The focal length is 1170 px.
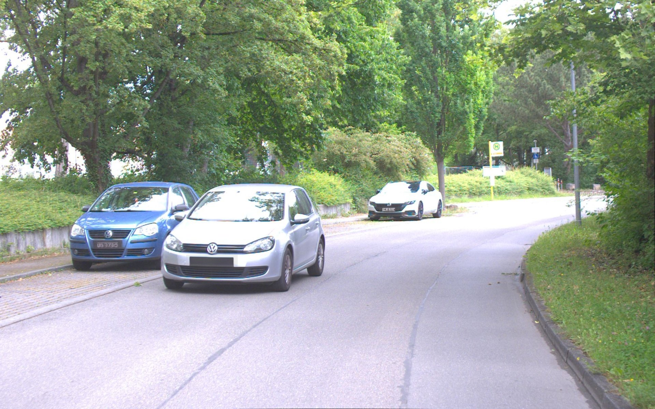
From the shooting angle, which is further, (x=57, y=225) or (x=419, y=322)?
(x=57, y=225)

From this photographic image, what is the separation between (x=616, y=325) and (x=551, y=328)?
1512 millimetres

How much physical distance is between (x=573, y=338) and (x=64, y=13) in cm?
2011

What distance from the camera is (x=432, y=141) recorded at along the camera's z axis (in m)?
48.9

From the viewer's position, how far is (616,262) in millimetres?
18315

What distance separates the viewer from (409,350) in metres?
10.8

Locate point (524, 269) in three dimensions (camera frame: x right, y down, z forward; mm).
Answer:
(3463, 1187, 20284)

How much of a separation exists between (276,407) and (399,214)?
33.2 meters

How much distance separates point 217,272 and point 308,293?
130 cm

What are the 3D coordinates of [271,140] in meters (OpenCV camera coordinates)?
(-1.93, -2.13, 42.17)

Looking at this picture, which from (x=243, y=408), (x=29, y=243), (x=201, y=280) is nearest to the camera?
(x=243, y=408)

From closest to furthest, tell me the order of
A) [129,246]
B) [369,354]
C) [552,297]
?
1. [369,354]
2. [552,297]
3. [129,246]

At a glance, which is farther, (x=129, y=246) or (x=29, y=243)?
(x=29, y=243)

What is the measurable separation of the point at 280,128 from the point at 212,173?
5.14 m

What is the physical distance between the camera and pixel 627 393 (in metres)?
7.86

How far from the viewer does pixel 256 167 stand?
4320 cm

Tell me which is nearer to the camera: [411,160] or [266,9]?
[266,9]

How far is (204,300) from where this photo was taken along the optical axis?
15096 mm

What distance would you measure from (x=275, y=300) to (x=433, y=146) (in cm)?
4024

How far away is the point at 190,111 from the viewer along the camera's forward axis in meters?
31.1

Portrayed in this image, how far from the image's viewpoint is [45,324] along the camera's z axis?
12.5 metres

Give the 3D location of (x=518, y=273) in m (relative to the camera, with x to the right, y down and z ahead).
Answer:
(3.22, 1.21, 19.50)

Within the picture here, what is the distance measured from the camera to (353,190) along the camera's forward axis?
44.6 m
